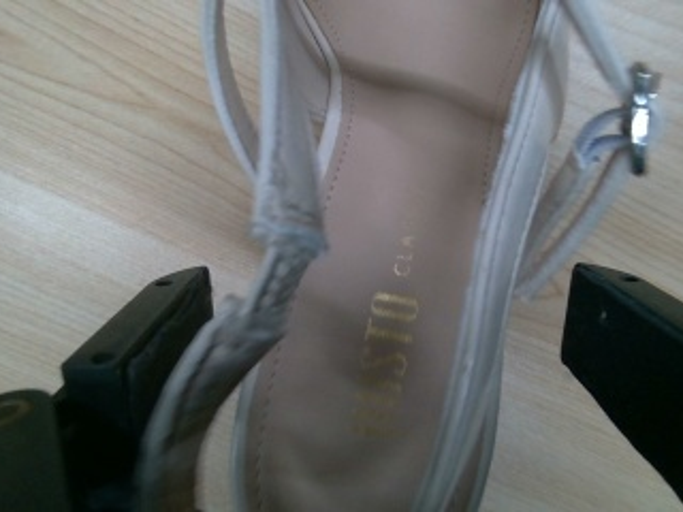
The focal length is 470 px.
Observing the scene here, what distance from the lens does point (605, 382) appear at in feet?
0.28

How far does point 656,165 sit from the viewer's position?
143mm

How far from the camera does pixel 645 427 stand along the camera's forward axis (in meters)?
0.07

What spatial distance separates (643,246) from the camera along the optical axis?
0.481 ft

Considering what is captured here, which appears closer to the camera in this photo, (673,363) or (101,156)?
(673,363)

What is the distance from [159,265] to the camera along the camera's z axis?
0.496 ft

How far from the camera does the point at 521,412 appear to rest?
0.510 ft

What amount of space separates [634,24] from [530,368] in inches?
4.40

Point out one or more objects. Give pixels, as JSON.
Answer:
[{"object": "strap", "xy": [265, 289]}, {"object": "insole", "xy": [400, 265]}]

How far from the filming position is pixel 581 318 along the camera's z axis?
0.09 metres

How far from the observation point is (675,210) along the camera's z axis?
0.475 ft

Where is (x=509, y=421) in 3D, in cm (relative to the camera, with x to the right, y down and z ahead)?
(5.7, 5.6, 15.6)

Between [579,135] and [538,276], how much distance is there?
0.04 meters

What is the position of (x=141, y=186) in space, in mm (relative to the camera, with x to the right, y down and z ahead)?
(-63, -22, 148)

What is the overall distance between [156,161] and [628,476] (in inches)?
7.48

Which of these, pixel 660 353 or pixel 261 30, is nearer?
pixel 660 353

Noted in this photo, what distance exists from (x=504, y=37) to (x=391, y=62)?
2.9 cm
